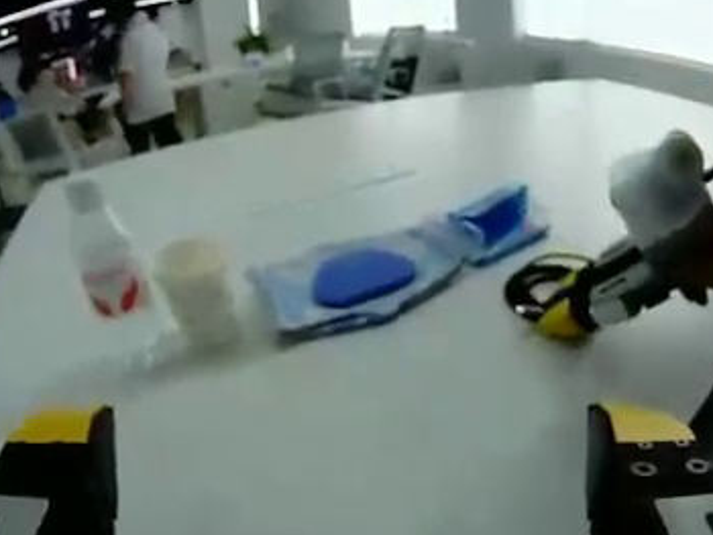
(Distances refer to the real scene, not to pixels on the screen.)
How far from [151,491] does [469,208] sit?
16.59 inches

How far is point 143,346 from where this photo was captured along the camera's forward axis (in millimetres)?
371

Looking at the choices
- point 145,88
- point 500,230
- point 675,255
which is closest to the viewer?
point 675,255

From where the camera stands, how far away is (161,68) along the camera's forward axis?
91.48 inches

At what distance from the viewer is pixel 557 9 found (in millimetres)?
2192

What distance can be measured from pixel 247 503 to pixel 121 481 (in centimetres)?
9.6

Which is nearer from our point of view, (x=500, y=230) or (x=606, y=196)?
(x=500, y=230)

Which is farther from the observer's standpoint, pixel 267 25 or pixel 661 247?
pixel 267 25

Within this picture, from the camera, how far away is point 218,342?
36.8 centimetres

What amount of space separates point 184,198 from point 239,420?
0.517 meters

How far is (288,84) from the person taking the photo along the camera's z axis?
298.3 cm

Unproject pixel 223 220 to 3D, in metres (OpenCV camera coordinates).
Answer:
(-0.195, -0.067, 0.609)

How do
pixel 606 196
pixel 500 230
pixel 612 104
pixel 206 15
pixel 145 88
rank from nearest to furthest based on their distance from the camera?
pixel 500 230, pixel 606 196, pixel 612 104, pixel 145 88, pixel 206 15

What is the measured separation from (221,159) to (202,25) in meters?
4.993

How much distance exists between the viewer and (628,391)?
0.278 metres

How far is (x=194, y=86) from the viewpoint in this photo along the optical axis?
2.689 metres

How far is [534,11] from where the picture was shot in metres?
2.347

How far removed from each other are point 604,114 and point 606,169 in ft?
1.897

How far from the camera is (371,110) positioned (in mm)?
1201

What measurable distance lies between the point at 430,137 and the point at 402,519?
819mm

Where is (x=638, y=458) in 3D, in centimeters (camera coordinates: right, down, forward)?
(6.3, 4.5, 7.5)

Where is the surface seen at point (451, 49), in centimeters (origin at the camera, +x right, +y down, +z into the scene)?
(58.8, -132.1, 235.4)

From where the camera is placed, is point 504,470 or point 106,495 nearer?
point 106,495
